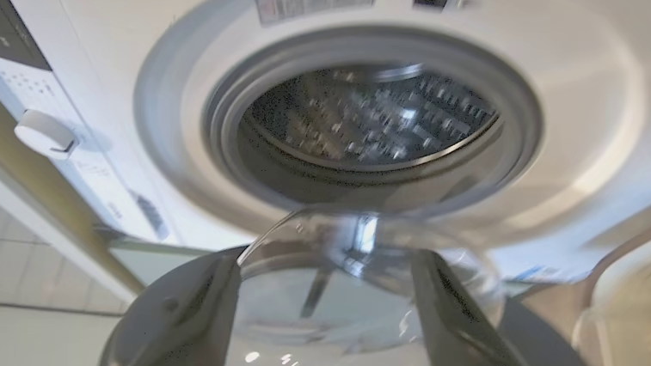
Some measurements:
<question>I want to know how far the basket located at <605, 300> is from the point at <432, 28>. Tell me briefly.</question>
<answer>About 45.2 centimeters, straight-line.</answer>
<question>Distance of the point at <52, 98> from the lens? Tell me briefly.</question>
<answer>It's roughly 37.9 centimeters from the lens.</answer>
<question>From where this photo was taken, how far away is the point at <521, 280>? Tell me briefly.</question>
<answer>It's roughly 70.1 centimeters from the lens.</answer>
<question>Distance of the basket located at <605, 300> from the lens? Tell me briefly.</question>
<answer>Estimated at 52.9 centimeters.</answer>
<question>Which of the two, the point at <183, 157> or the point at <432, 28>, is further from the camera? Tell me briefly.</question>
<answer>The point at <183, 157>, I'd say.</answer>
